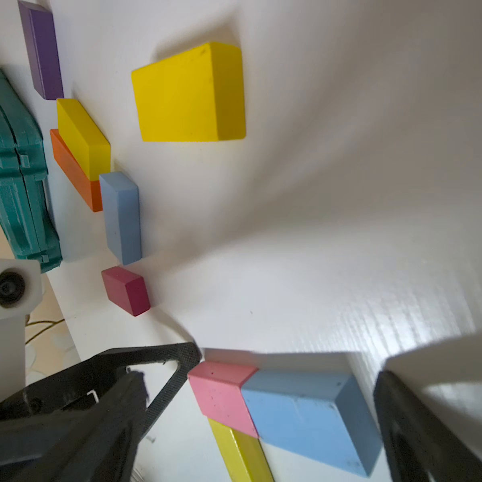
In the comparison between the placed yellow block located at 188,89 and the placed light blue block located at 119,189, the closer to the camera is the placed yellow block.
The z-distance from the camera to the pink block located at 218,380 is 14.4 centimeters.
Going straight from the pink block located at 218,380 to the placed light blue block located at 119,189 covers 12.2 centimeters.
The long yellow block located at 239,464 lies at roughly 16.2 centimeters from the camera.
